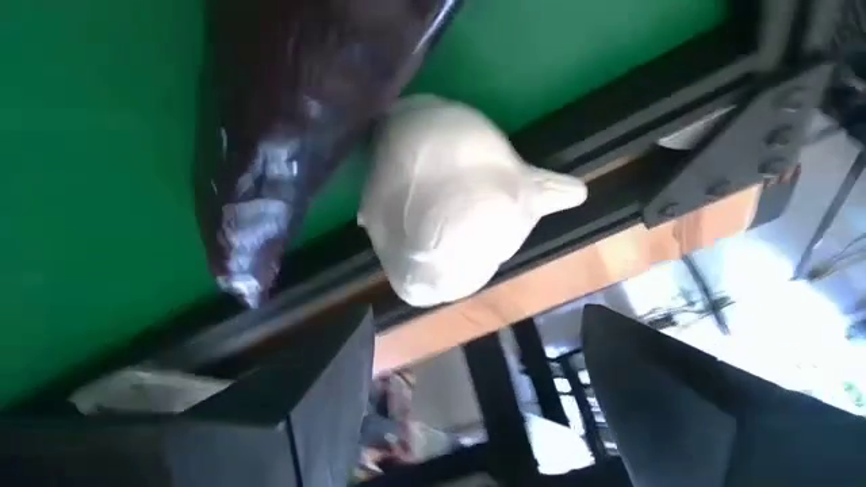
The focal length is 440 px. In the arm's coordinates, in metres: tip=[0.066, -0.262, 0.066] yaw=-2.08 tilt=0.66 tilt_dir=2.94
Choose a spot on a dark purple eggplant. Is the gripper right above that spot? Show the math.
Dark purple eggplant: pixel (292, 122)
Where the gripper would land: (461, 266)
Offset right in the image ≈ -0.034 m
Offset up in the image ≈ 0.036 m
Image right, in the arm's axes = (cos(yaw), sin(yaw)) = (cos(-2.08), sin(-2.08)) = (-0.487, -0.873)
Image up, in the arm's axes = (-sin(yaw), cos(yaw)) = (0.873, -0.487)
Move = offset right × image right + offset up × image up = -0.034 × (-0.487, -0.873) + 0.036 × (0.873, -0.487) = (0.048, 0.012) m
New position = tip + move = (0.066, -0.262) + (0.048, 0.012) = (0.114, -0.250) m
Distance to move = √(0.048² + 0.012²) = 0.049 m
Lined up (within 0.02 m)? 0.049 ≥ 0.02, so no
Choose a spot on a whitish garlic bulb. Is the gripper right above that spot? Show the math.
Whitish garlic bulb: pixel (453, 203)
Where the gripper would land: (461, 266)
Offset right in the image ≈ 0.000 m
Offset up in the image ≈ 0.014 m
Image right, in the arm's axes = (cos(yaw), sin(yaw)) = (cos(-2.08), sin(-2.08)) = (-0.487, -0.873)
Image up, in the arm's axes = (-sin(yaw), cos(yaw)) = (0.873, -0.487)
Move = offset right × image right + offset up × image up = 0.000 × (-0.487, -0.873) + 0.014 × (0.873, -0.487) = (0.012, -0.007) m
New position = tip + move = (0.066, -0.262) + (0.012, -0.007) = (0.078, -0.269) m
Distance to move = √(0.012² + (-0.007)²) = 0.014 m
Lined up (within 0.02 m)? 0.014 < 0.02, so yes
